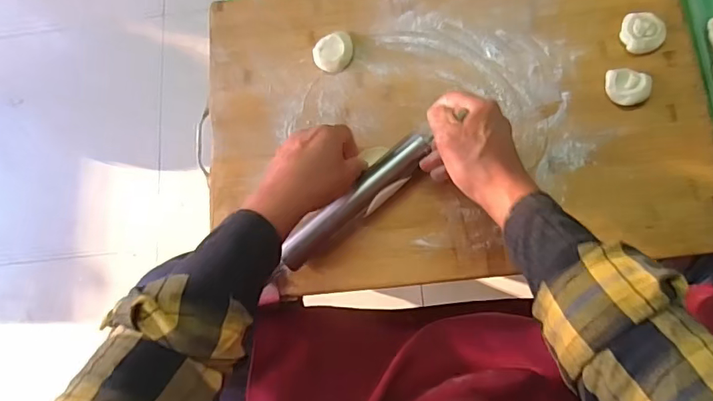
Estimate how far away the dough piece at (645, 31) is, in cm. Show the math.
Edges: (619, 33), (666, 33)
Actual size ≈ 5.8 cm
Size in pixels = 666 - 619 = 47 px
Focal length ≈ 480 px
Distance = focal length × actual size / size in pixels = 480 × 5.8 / 47 = 59.2 cm
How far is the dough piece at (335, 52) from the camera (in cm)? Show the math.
Edges: (336, 30), (336, 73)
Actual size ≈ 5.4 cm
Size in pixels = 73 - 30 = 43 px
Distance = focal length × actual size / size in pixels = 480 × 5.4 / 43 = 60.3 cm
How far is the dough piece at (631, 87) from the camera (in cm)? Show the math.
Edges: (604, 87), (652, 87)
Actual size ≈ 5.6 cm
Size in pixels = 652 - 604 = 48 px
Distance = focal length × actual size / size in pixels = 480 × 5.6 / 48 = 56.0 cm
